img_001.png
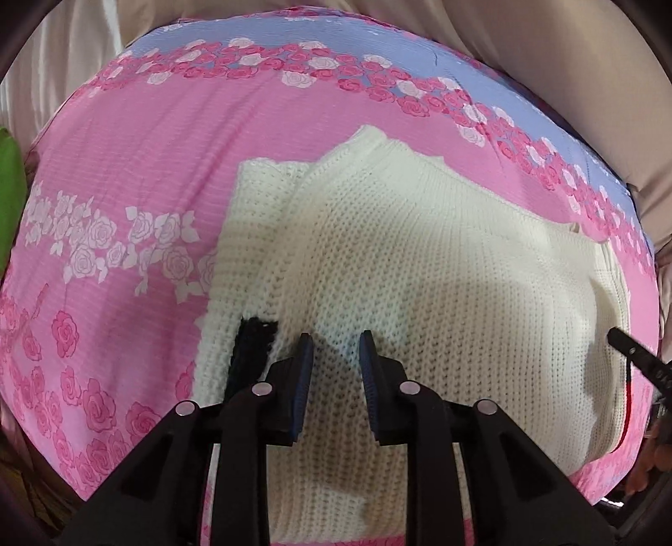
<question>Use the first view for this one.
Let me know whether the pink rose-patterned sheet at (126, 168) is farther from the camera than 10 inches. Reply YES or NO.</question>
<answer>NO</answer>
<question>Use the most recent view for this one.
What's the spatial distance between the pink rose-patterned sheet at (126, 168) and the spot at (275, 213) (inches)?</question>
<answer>6</answer>
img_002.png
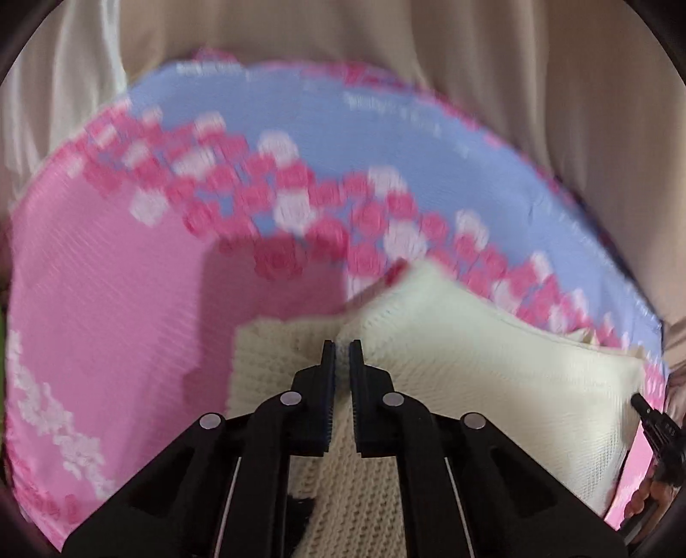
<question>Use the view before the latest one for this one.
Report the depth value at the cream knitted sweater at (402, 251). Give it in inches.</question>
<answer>5</answer>
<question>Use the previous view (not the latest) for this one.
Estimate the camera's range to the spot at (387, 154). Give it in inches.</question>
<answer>6</answer>
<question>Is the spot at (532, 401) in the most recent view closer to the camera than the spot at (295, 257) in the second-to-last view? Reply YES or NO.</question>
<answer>NO</answer>
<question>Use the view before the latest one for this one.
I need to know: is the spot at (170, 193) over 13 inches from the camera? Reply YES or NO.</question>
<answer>NO</answer>
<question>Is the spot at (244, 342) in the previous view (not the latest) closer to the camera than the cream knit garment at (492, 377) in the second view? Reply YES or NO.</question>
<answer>YES</answer>
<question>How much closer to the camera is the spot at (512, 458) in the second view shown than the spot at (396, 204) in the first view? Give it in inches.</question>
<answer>4</answer>
